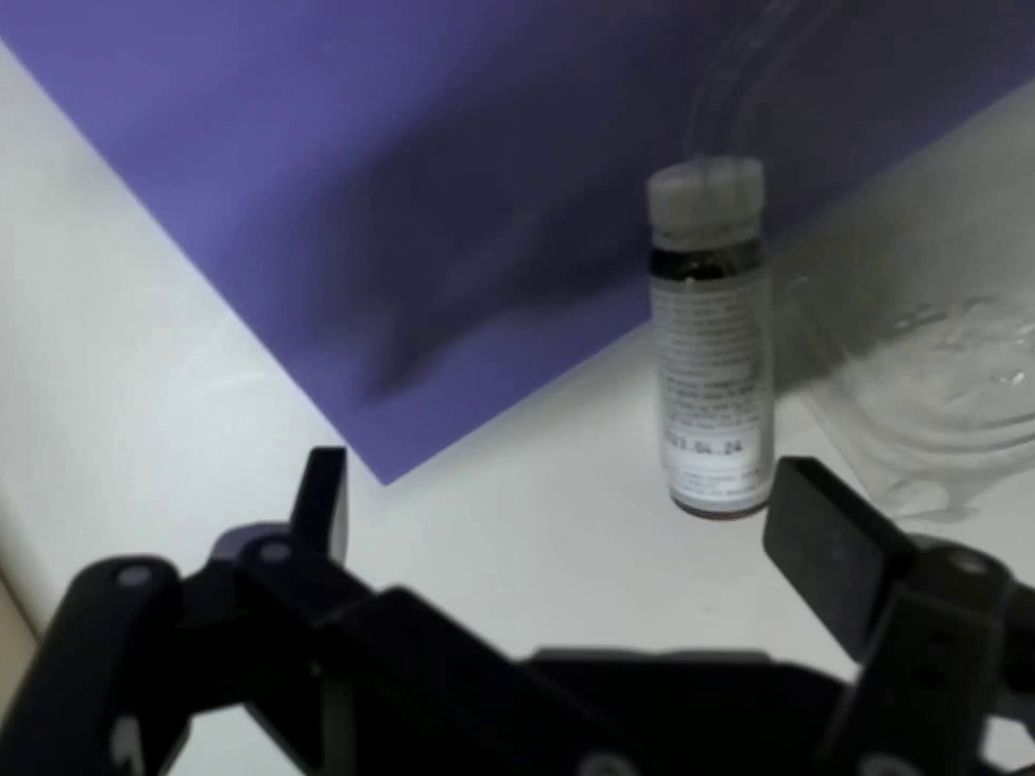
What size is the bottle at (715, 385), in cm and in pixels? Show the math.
Real size ≈ 8.1 cm
Edges: (705, 157), (721, 518)
Size in the image = sqrt((721 - 705)^2 + (518 - 157)^2) = 361 px
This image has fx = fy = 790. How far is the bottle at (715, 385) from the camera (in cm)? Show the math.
Depth = focal length * real size / size in the image = 790 * 8.1 / 361 = 17.7 cm
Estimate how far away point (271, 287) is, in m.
0.187
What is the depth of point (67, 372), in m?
0.197
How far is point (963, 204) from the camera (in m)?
0.179
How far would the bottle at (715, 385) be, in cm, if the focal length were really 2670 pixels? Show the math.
Depth = focal length * real size / size in the image = 2670 * 8.1 / 361 = 59.9 cm
